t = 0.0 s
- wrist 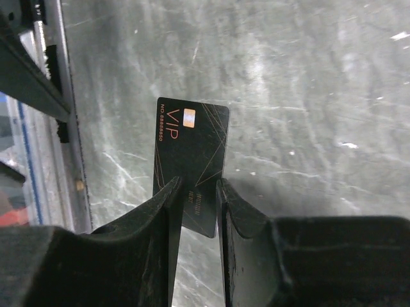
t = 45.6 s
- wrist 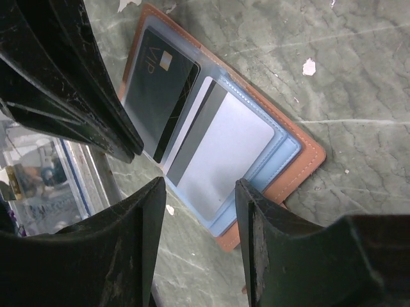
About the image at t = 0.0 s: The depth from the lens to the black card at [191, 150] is 0.160 m.
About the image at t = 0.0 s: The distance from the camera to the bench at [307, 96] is 0.120 m.
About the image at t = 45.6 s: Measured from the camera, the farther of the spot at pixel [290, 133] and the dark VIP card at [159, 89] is the dark VIP card at [159, 89].
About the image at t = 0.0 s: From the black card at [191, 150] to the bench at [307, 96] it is 0.075 m.
